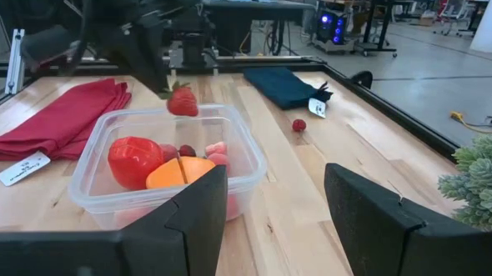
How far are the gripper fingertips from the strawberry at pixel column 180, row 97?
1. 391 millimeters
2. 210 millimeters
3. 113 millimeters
2. 210 millimeters
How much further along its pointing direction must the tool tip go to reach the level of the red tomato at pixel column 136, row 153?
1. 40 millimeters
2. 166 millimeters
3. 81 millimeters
2. 166 millimeters
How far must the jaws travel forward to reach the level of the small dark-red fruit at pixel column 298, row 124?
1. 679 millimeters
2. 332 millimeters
2. 332 millimeters
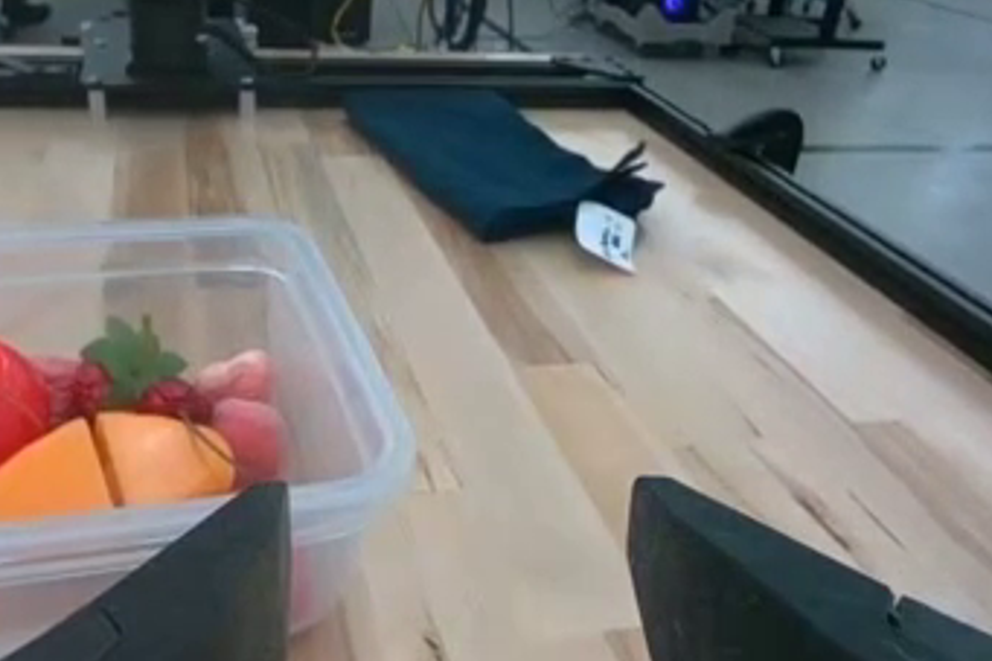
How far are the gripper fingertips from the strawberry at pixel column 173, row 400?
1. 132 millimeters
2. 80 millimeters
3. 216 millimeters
3. 216 millimeters
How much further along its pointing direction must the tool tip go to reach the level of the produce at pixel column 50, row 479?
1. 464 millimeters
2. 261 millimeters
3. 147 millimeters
3. 147 millimeters
